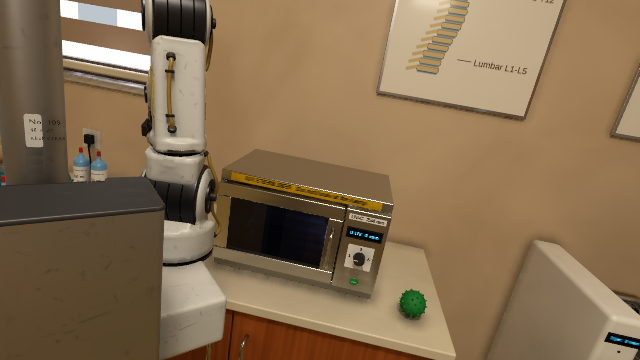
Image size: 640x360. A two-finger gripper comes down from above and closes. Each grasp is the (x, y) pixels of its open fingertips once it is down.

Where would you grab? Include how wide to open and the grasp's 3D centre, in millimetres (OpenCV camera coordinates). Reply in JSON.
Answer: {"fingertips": [[397, 298], [428, 310]], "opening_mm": 84, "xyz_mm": [252, 338, 935]}

